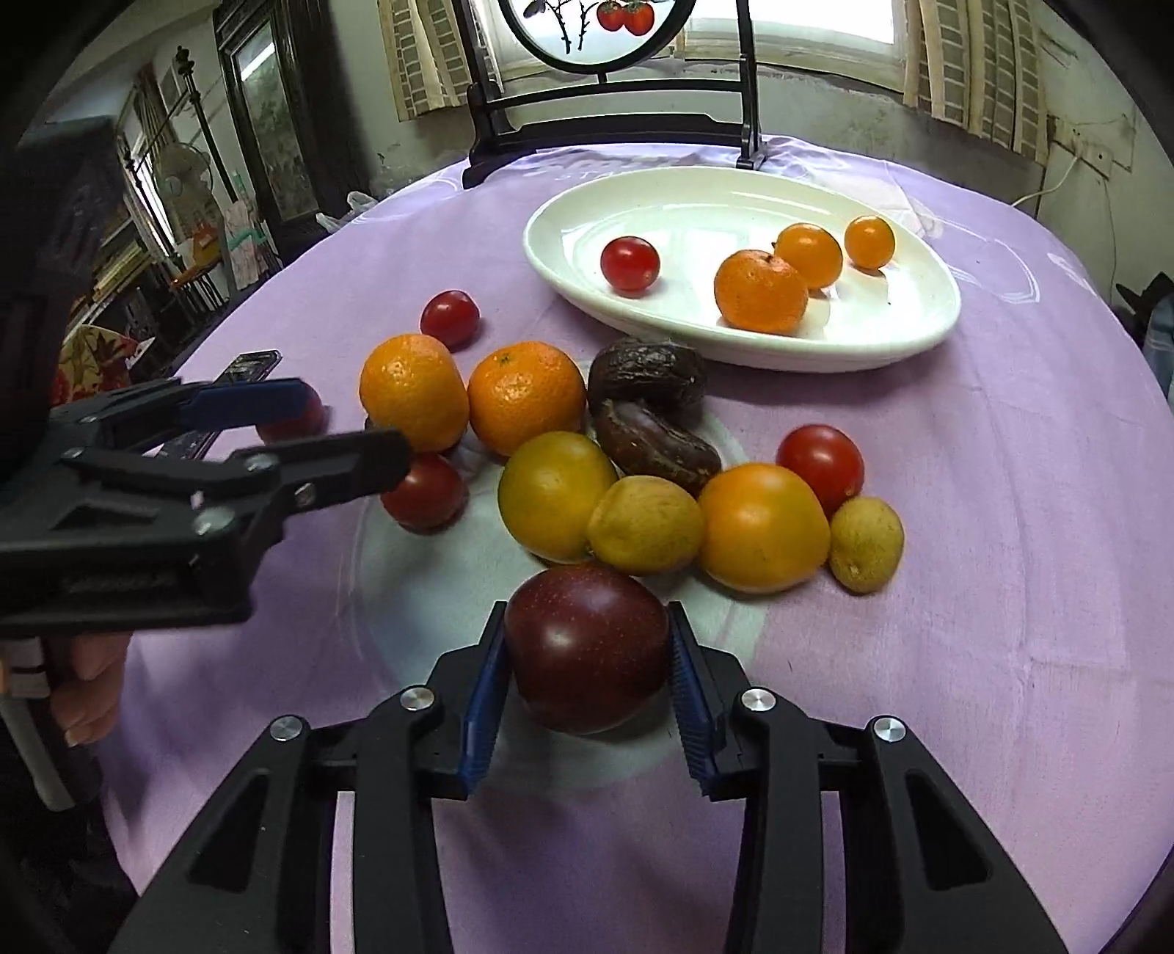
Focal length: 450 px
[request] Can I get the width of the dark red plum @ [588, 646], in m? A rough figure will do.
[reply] About 0.04 m across.
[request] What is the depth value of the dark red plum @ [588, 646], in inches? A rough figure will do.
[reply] 4 in from the camera.
